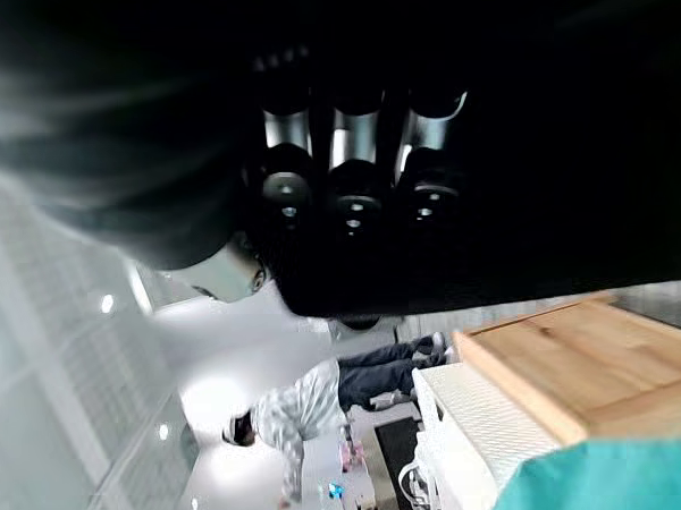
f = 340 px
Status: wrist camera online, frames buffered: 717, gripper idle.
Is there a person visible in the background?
Yes, there is.
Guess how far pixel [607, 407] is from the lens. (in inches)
Maybe 23.5 inches.
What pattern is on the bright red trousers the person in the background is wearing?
The person's trousers are dark, not bright red.
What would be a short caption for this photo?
Sideways room view beneath a gripper
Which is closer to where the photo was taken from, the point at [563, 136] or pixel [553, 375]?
The nearer one is the point at [563, 136].
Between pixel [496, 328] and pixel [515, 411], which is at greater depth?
I'd go with pixel [496, 328].
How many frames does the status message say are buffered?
The status message says 717 frames are buffered.
